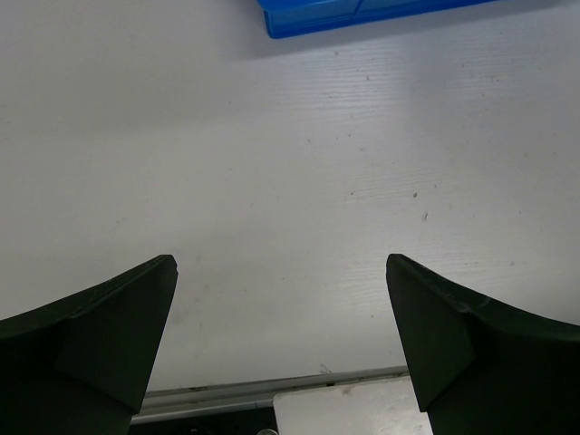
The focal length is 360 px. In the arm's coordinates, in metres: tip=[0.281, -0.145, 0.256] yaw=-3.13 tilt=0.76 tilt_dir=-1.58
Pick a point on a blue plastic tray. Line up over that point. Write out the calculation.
Blue plastic tray: pixel (288, 17)
Going straight down, the gripper lands at: (283, 208)
Error right in the picture ≈ 0.007 m
Error up in the picture ≈ 0.177 m
Picture right, in the arm's axes = (cos(yaw), sin(yaw)) = (cos(-3.13), sin(-3.13)) = (-1.000, -0.012)
Picture up, in the arm's axes = (-sin(yaw), cos(yaw)) = (0.012, -1.000)
Move = error right · picture right + error up · picture up = 0.007 · (-1.000, -0.012) + 0.177 · (0.012, -1.000) = (-0.005, -0.177) m
New position = tip + move = (0.281, -0.145) + (-0.005, -0.177) = (0.276, -0.322) m
Length of the move = √((-0.005)² + (-0.177)²) = 0.177 m
Lined up before moving (within 0.02 m)? 0.177 ≥ 0.02, so no
